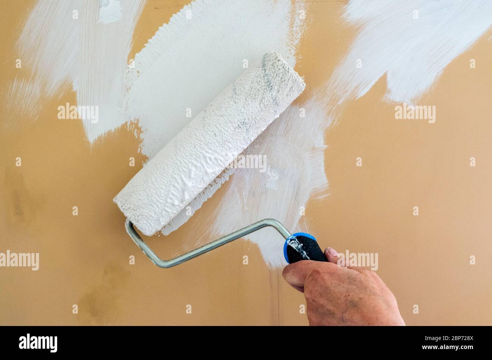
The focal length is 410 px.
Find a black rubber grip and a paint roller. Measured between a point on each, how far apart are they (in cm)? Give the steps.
Black rubber grip: pixel (305, 250), depth ≈ 33.0 cm
Paint roller: pixel (212, 161), depth ≈ 34.6 cm
Offset across the image ≈ 10.6 cm
Depth offset = 34.6 − 33.0 = 1.6 cm
Straight-line distance = √(offset across the image² + depth offset²) = √(10.6² + 1.6²) = 10.7 cm
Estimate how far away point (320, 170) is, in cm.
38.6
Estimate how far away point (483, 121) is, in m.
0.386
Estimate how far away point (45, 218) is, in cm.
38.5
